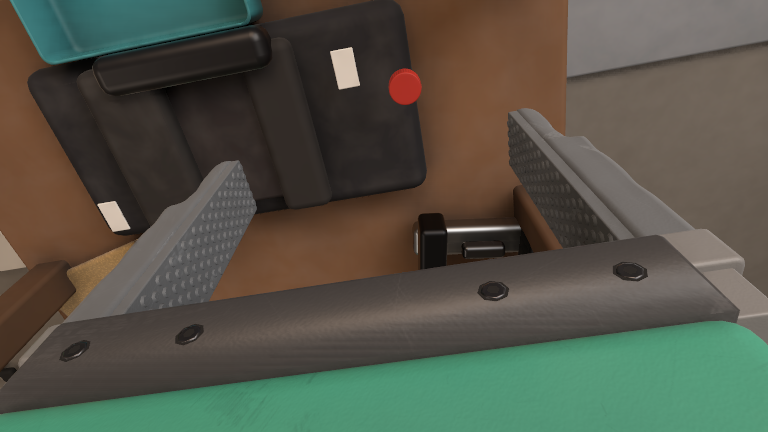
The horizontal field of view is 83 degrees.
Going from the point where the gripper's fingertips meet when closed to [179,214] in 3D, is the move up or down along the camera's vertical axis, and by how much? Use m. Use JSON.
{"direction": "down", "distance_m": 0.022}

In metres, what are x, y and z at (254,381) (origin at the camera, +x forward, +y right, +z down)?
(0.062, -0.018, 0.023)

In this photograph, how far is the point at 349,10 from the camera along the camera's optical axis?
0.399 meters

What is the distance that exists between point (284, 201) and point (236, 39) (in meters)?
0.179

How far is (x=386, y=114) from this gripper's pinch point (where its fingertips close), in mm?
267

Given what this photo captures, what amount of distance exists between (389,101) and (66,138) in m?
0.335

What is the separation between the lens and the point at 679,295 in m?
0.061

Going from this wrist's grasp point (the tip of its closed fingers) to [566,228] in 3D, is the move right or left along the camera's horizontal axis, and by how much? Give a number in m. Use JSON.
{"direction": "right", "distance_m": 0.055}

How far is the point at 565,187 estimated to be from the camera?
11.7 cm

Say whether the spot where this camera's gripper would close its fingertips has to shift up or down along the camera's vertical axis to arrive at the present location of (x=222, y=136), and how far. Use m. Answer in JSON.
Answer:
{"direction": "up", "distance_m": 0.057}

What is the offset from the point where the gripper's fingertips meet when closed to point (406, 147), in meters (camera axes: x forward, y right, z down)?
(0.272, 0.027, -0.049)

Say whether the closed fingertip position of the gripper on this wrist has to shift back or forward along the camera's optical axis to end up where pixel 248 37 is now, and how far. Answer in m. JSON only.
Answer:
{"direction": "forward", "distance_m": 0.183}

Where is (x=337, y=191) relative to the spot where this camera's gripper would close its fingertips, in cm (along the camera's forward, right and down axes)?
(29.7, -4.8, -0.5)

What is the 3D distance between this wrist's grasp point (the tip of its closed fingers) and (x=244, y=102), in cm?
28.2

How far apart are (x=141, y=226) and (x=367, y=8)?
13.72 inches

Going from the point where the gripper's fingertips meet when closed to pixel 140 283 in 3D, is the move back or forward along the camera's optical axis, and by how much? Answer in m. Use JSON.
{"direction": "back", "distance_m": 0.073}

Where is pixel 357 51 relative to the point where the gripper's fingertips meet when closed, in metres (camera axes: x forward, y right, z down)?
(0.225, -0.021, -0.132)

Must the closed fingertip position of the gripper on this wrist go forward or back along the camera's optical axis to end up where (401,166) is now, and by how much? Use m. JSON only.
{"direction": "forward", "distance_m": 0.283}

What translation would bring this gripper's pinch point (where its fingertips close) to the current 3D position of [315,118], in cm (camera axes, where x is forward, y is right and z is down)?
(25.7, -6.5, -7.6)

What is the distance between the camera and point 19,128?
0.482 m
